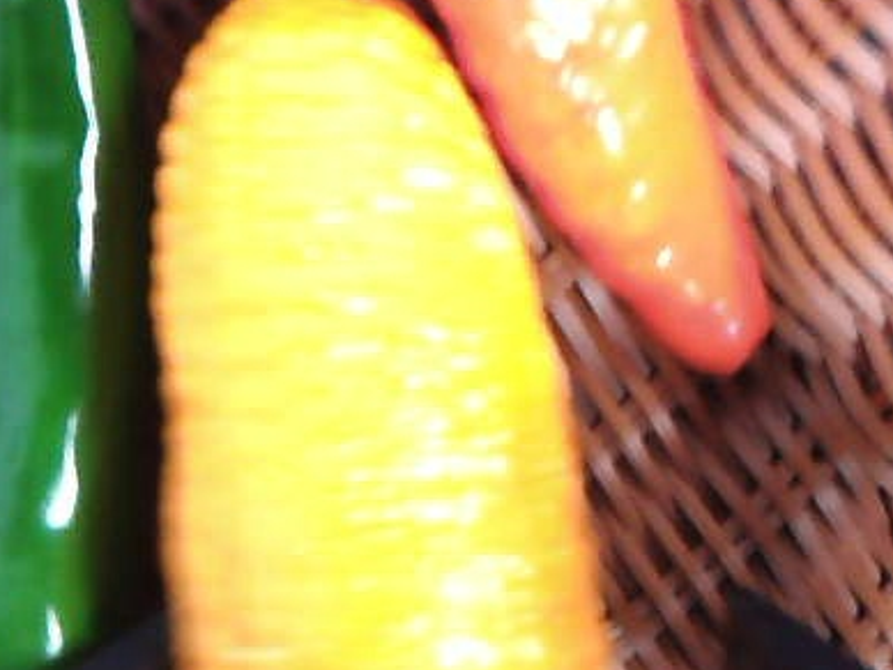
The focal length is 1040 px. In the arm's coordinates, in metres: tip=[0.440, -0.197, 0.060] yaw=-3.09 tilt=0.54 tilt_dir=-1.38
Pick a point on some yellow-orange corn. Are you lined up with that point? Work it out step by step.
Yellow-orange corn: at (371, 512)
Going straight down, the gripper lands at: (476, 623)
Offset right in the image ≈ -0.007 m
Offset up in the image ≈ 0.011 m
Image right, in the arm's axes = (cos(yaw), sin(yaw)) = (cos(-3.09), sin(-3.09)) = (-0.999, -0.052)
Image up, in the arm's axes = (-sin(yaw), cos(yaw)) = (0.052, -0.999)
Move = offset right × image right + offset up × image up = -0.007 × (-0.999, -0.052) + 0.011 × (0.052, -0.999) = (0.008, -0.011) m
Target = tip + move = (0.440, -0.197) + (0.008, -0.011) = (0.448, -0.208) m
Length of the move = √(0.008² + (-0.011)²) = 0.014 m
Lined up (within 0.02 m)? 0.014 < 0.02, so yes
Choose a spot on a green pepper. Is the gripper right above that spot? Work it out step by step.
Green pepper: at (3, 328)
Going straight down, the gripper lands at: (476, 623)
Offset right in the image ≈ -0.052 m
Offset up in the image ≈ 0.034 m
Image right, in the arm's axes = (cos(yaw), sin(yaw)) = (cos(-3.09), sin(-3.09)) = (-0.999, -0.052)
Image up, in the arm's axes = (-sin(yaw), cos(yaw)) = (0.052, -0.999)
Move = offset right × image right + offset up × image up = -0.052 × (-0.999, -0.052) + 0.034 × (0.052, -0.999) = (0.054, -0.031) m
Target = tip + move = (0.440, -0.197) + (0.054, -0.031) = (0.494, -0.228) m
Length of the move = √(0.054² + (-0.031)²) = 0.062 m
Lined up (within 0.02 m)? 0.062 ≥ 0.02, so no
